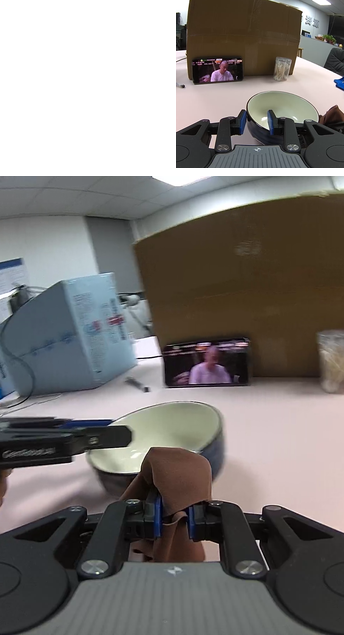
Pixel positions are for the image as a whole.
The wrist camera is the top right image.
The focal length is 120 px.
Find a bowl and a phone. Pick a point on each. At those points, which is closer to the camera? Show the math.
Bowl: pixel (283, 105), depth ~ 20.2 cm
Phone: pixel (217, 72), depth ~ 35.1 cm
Comparison: 20.2 < 35.1
Closer: bowl
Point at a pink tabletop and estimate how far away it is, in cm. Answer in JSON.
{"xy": [194, 104], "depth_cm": 24.0}
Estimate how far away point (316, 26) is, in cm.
471.6
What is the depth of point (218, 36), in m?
0.329
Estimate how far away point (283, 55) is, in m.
0.446
